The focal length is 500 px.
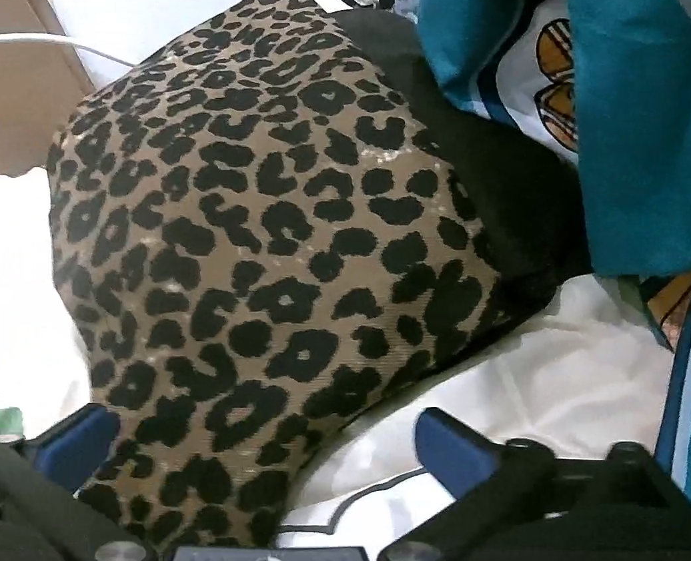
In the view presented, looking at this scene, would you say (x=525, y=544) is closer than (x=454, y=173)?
Yes

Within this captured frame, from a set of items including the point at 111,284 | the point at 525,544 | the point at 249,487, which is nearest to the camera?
the point at 525,544

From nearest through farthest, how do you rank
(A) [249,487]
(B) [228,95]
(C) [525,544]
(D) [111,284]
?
(C) [525,544]
(A) [249,487]
(D) [111,284]
(B) [228,95]

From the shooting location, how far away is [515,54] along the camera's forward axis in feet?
0.879

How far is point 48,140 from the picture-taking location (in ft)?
1.380

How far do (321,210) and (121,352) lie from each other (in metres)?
0.119

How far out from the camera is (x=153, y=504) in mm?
188

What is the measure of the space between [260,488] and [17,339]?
0.218 metres

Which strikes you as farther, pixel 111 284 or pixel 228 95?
pixel 228 95

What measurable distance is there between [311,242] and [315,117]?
0.075 metres

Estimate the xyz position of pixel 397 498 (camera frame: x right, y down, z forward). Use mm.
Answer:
(26, 96, 206)

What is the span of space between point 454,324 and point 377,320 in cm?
3.5

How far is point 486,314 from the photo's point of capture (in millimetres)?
216

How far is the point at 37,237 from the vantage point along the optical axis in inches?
13.47

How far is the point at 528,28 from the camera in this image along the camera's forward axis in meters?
0.253

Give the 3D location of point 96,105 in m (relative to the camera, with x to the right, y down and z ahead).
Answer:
(-0.166, -0.122, 0.293)

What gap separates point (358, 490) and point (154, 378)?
10.8 centimetres

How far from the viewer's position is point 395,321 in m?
0.211

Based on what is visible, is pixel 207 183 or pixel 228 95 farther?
pixel 228 95

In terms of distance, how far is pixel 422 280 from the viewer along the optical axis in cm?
21.4

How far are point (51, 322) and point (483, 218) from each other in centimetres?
27.7

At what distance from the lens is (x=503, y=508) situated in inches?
2.82

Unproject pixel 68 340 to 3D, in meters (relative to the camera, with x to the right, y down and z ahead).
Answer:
(-0.169, 0.037, 0.270)
